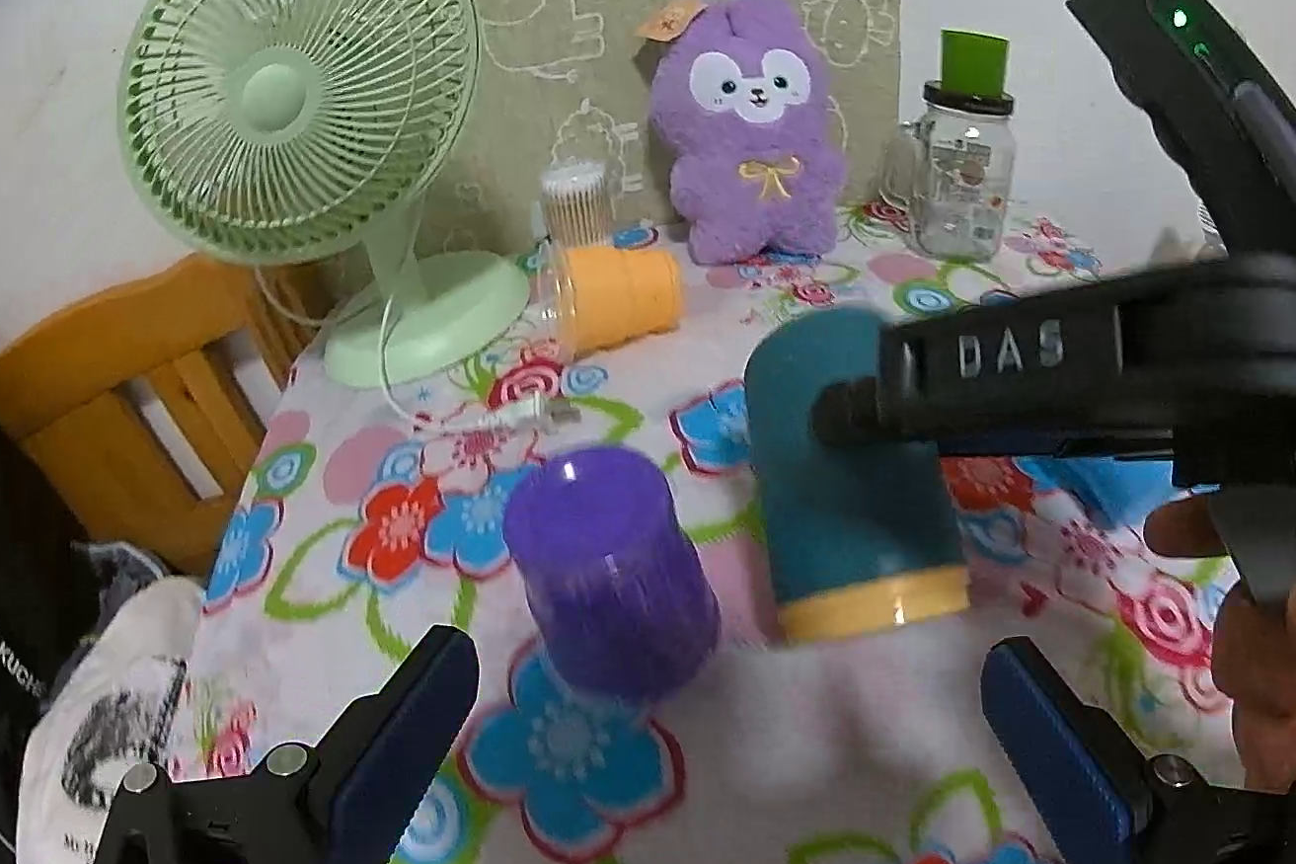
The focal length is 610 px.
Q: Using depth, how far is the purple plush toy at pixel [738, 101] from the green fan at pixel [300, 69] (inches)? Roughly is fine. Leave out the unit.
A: 12
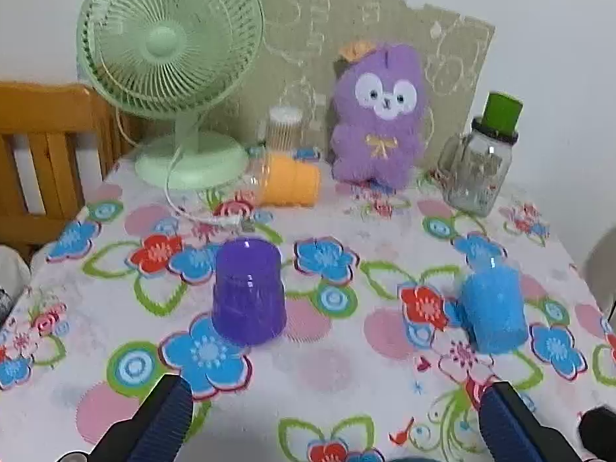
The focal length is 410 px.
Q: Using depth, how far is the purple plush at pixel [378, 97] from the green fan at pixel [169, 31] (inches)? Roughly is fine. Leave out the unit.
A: 12
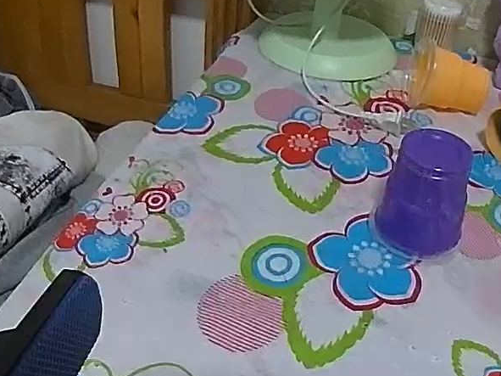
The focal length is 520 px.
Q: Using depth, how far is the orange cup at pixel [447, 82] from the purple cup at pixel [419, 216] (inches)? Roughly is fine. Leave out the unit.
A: 9
